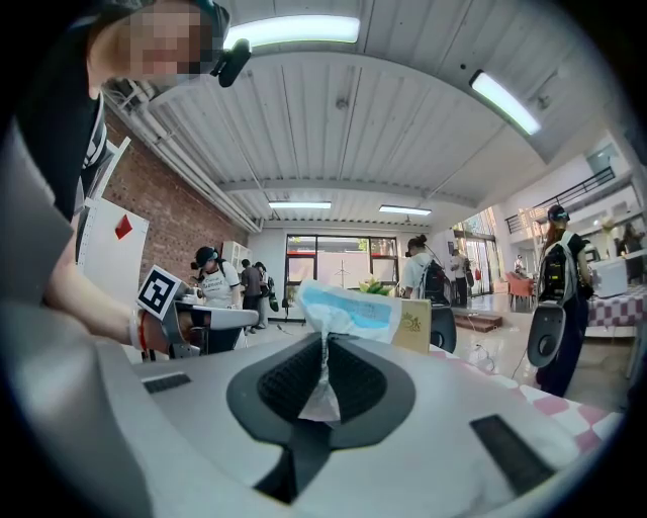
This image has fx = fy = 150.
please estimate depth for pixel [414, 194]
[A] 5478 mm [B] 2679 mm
[B]
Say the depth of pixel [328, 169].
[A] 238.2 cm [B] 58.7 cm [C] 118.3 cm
[A]
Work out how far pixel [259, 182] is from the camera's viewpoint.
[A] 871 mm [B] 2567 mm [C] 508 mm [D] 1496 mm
[B]
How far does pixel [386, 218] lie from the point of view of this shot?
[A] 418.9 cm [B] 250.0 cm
[A]
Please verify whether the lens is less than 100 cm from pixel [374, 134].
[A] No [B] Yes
[A]
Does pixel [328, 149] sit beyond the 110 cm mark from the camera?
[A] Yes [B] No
[A]
